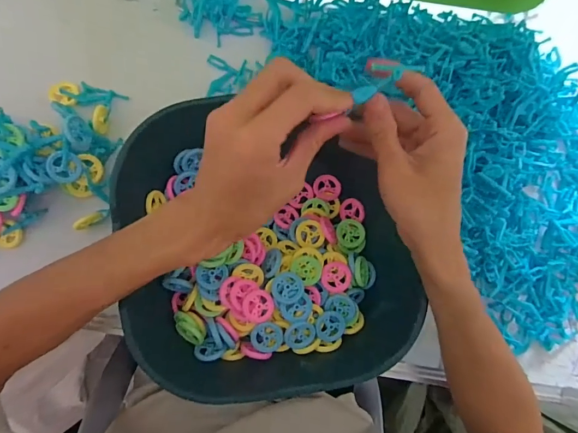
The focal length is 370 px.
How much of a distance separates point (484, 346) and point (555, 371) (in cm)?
18.9

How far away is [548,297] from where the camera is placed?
1.328 feet

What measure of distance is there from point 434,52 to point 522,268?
25.0 cm

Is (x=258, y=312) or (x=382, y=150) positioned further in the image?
(x=258, y=312)

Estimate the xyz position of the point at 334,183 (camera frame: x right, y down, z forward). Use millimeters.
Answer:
(49, -35, 403)

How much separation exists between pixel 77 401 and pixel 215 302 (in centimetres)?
31.0

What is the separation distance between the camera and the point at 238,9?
424 mm

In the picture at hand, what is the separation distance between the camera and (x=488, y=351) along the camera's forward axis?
300mm

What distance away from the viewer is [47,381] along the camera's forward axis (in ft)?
1.34

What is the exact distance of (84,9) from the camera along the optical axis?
16.61 inches

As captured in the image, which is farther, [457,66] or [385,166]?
[457,66]

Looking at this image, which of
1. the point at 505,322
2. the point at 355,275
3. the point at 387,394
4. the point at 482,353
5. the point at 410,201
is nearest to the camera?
the point at 410,201

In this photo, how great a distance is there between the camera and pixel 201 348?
1.098ft

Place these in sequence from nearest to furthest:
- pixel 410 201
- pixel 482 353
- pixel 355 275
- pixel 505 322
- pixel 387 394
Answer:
pixel 410 201 → pixel 482 353 → pixel 355 275 → pixel 505 322 → pixel 387 394

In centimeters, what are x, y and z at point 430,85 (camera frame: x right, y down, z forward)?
(9.5, -8.7, 25.4)

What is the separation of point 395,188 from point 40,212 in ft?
1.13

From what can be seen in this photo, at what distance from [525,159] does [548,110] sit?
2.43 inches

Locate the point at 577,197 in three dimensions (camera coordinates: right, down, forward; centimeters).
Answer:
(32.4, -2.0, 42.4)

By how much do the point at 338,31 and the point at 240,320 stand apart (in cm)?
31.9

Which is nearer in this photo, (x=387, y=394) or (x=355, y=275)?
(x=355, y=275)

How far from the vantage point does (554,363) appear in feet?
1.34

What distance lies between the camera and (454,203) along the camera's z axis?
263 mm

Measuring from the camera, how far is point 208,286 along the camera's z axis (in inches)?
13.13
